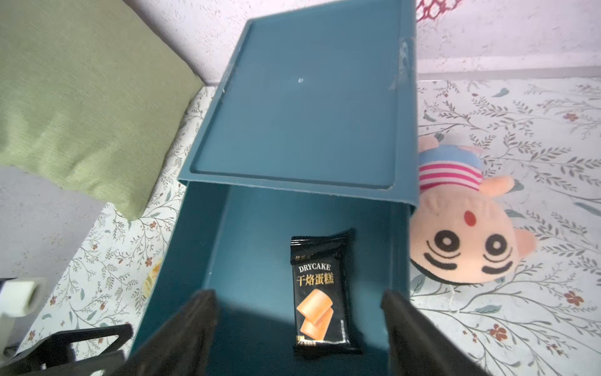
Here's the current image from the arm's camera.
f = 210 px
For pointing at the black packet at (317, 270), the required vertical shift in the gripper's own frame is down.
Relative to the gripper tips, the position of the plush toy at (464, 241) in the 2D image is higher.
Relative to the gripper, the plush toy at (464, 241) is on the right.
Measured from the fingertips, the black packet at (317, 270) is 8 cm away.
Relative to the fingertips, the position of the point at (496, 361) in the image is lower.
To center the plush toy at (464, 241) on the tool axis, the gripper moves 17 cm right and 6 cm down.
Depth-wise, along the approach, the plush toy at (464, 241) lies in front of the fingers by 11 cm.
